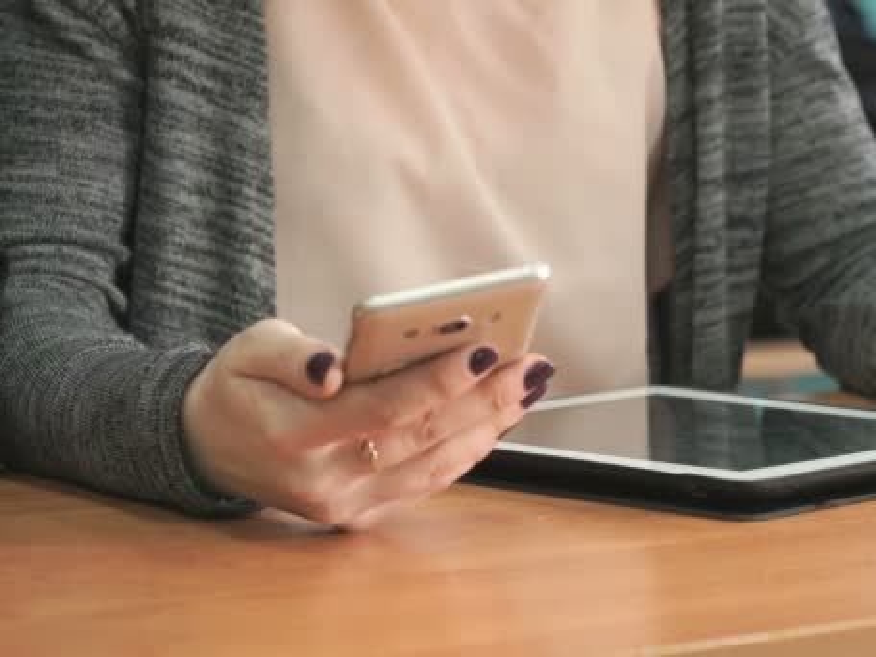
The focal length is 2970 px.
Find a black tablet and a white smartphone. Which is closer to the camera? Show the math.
Black tablet: pixel (740, 452), depth ~ 135.6 cm
White smartphone: pixel (446, 319), depth ~ 115.2 cm
Comparison: 115.2 < 135.6
Closer to the camera: white smartphone
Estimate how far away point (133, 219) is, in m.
1.547
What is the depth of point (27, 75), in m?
1.497
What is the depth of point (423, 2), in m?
1.661
